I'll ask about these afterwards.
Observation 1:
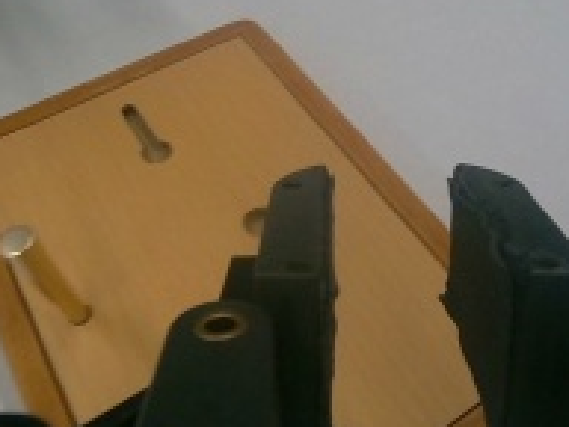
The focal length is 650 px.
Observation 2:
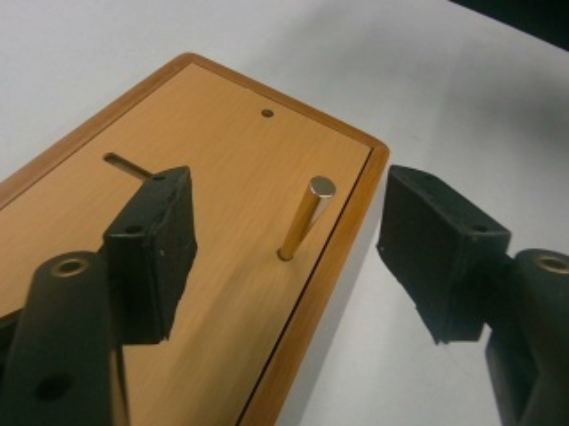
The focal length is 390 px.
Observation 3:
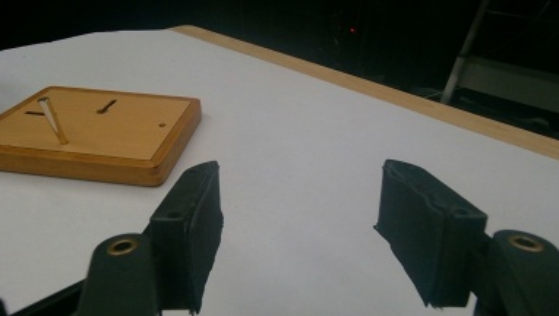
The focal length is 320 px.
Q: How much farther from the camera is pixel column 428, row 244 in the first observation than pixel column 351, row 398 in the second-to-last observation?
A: 5.0 cm.
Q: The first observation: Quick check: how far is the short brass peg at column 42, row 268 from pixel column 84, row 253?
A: 3.8 cm.
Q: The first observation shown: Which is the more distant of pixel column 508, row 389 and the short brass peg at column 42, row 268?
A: The short brass peg at column 42, row 268.
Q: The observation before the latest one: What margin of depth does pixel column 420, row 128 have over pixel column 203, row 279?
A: 11.5 cm.
